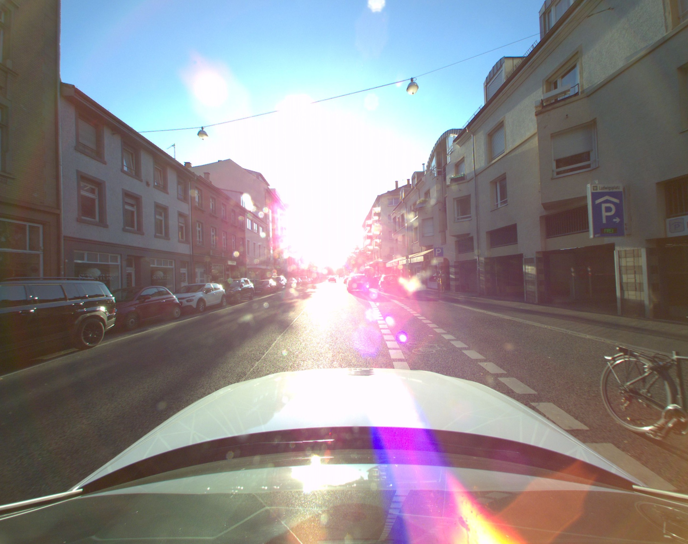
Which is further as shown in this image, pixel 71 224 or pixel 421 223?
pixel 421 223

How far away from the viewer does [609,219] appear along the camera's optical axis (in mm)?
7794

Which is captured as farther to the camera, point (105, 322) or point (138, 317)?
point (138, 317)

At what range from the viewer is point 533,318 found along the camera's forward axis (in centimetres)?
831

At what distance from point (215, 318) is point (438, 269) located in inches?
705

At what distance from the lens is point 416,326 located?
24.9 feet

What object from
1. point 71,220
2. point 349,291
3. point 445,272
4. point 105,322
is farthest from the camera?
point 349,291

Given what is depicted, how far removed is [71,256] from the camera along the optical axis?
10.8 meters

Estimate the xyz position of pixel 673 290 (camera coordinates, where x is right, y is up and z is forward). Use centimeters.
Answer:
(1497, -93, 1188)

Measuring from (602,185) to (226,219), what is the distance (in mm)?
27733

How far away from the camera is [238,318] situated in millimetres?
9960

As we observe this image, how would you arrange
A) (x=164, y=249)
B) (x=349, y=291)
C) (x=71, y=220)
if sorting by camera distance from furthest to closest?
(x=349, y=291) → (x=164, y=249) → (x=71, y=220)

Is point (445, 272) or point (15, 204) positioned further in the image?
point (445, 272)

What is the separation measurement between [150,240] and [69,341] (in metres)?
11.6

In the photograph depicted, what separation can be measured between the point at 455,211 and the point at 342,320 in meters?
13.0

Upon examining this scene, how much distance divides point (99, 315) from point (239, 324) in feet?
11.5

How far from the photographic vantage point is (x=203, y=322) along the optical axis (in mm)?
9577

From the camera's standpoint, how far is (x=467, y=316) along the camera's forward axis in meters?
9.07

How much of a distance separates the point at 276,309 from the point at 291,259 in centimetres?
5330

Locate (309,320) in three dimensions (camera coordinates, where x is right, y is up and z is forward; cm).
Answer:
(-136, -171, 891)

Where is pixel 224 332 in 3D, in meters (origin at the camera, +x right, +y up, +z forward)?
(-3.61, -1.78, 7.51)

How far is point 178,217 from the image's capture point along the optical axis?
18.7m

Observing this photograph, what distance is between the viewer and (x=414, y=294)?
19.2 meters
